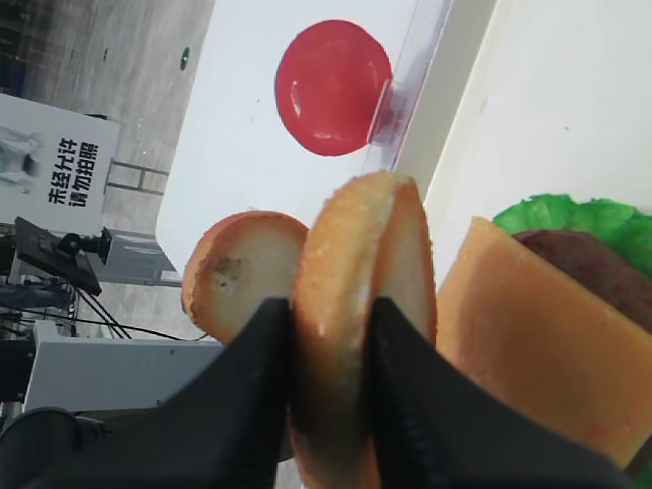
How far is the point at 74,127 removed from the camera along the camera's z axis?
7.854 feet

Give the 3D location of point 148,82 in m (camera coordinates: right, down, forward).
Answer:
(-1.436, -1.166, 3.979)

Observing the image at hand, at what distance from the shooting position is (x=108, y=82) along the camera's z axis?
16.637ft

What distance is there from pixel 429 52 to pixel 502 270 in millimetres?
160

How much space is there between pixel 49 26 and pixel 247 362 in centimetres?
754.3

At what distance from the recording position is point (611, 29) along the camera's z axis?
0.224 metres

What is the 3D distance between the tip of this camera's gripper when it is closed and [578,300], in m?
0.090

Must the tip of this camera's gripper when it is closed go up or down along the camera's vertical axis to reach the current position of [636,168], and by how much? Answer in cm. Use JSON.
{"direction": "up", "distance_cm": 5.0}

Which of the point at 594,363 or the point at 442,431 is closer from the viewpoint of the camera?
the point at 442,431

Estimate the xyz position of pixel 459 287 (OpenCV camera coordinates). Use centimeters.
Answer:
(5.3, 2.4, 20.0)

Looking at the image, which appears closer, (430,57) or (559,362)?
(559,362)

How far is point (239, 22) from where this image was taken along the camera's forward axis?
1.884 ft

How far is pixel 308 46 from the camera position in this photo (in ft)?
0.944

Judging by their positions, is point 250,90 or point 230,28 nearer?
point 250,90

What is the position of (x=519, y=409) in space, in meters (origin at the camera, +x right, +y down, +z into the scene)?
(0.065, 0.062, 0.172)

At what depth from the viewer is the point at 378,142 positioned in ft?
1.006

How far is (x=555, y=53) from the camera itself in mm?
245

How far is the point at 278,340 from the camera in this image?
0.096 metres

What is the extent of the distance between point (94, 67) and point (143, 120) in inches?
91.45

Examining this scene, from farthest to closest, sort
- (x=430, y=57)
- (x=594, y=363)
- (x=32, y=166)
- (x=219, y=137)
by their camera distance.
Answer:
(x=32, y=166)
(x=219, y=137)
(x=430, y=57)
(x=594, y=363)

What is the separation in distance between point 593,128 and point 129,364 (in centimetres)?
88.9

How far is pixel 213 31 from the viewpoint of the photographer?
0.634 meters

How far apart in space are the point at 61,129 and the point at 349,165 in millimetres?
2410

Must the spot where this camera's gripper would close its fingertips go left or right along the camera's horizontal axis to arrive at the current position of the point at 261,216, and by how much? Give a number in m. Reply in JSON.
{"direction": "left", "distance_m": 0.043}

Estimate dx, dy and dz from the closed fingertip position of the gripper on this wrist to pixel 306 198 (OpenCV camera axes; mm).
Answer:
(-18, -50, 288)

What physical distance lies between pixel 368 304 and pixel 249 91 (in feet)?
1.516

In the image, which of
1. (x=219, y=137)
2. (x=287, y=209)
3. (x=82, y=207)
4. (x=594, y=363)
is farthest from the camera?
(x=82, y=207)
